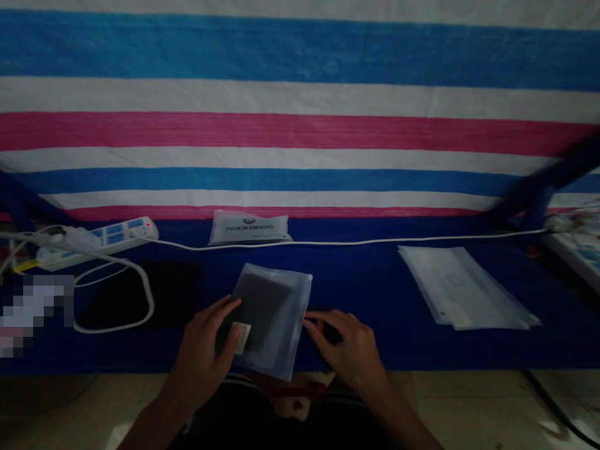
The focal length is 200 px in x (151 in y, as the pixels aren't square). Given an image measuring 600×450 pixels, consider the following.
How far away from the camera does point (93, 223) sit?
0.48 meters

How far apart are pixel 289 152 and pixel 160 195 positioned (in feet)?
1.12

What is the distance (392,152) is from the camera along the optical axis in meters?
0.45

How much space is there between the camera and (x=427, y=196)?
549mm

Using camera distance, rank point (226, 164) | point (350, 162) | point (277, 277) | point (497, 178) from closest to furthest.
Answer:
1. point (277, 277)
2. point (226, 164)
3. point (350, 162)
4. point (497, 178)

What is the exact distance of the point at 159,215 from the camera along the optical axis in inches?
19.50

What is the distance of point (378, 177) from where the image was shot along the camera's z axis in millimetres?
496

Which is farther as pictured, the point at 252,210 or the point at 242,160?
the point at 252,210

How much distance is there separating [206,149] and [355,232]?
471 millimetres

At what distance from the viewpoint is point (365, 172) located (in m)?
0.48

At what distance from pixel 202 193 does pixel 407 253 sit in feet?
1.65

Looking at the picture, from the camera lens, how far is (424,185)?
524 millimetres

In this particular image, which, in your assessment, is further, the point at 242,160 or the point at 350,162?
the point at 350,162

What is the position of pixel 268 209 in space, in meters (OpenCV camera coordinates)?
(-0.088, -0.055, 0.528)

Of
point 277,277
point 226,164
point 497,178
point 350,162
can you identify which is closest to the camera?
point 277,277

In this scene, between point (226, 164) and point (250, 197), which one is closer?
point (226, 164)

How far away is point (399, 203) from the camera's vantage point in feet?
1.84

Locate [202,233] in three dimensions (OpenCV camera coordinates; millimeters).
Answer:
(-263, 31, 510)

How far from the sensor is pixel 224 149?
0.39m

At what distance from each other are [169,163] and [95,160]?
13.7 centimetres

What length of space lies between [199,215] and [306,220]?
296 millimetres

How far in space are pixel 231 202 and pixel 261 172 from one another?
0.13 metres

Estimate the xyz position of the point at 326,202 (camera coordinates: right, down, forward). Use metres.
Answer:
(0.067, -0.077, 0.541)
